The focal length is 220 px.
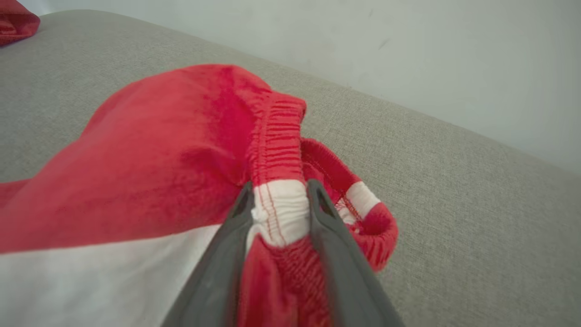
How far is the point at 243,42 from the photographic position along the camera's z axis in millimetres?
454

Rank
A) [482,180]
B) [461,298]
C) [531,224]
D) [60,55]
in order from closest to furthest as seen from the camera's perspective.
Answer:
[461,298], [531,224], [482,180], [60,55]

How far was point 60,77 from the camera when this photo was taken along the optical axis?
0.214 metres

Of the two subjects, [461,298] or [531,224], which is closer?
[461,298]

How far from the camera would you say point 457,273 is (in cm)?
11.1

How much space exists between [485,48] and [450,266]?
336mm

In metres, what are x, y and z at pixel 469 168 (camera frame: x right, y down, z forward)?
(0.129, -0.008, 0.158)

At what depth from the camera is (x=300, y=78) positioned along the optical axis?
0.761ft

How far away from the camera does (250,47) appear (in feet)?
1.488

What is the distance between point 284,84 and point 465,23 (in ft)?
0.878

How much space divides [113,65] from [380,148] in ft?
0.922

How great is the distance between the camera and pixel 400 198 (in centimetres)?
13.8

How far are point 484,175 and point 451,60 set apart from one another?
0.254 meters

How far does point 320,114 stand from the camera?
7.45 inches

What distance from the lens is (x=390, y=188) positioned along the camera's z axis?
0.142 meters

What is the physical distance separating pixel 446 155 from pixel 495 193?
40 mm

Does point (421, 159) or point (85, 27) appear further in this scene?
point (85, 27)

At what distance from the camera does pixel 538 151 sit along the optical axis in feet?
1.103

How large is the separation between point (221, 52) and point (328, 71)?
22.0 centimetres

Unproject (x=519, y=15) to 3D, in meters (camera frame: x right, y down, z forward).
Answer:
(0.277, -0.200, 0.250)

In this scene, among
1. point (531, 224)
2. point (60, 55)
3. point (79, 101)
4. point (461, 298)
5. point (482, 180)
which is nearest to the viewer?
point (461, 298)

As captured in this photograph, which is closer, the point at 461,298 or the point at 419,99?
the point at 461,298

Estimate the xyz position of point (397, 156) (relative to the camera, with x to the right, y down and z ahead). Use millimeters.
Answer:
(77, -17, 161)
